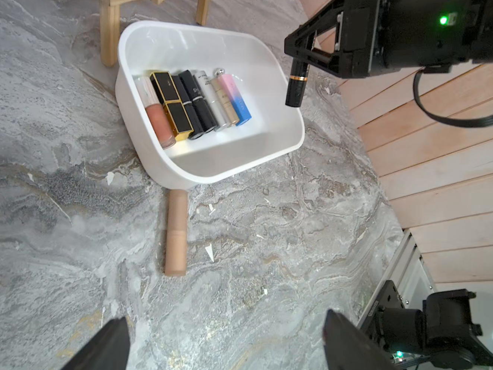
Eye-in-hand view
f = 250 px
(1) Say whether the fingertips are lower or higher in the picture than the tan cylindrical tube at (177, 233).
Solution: lower
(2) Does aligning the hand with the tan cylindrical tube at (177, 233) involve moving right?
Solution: no
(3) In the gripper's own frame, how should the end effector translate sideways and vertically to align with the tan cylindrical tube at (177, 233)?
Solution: 48 mm left; 65 mm down
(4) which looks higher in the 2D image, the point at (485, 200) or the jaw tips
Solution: the point at (485, 200)
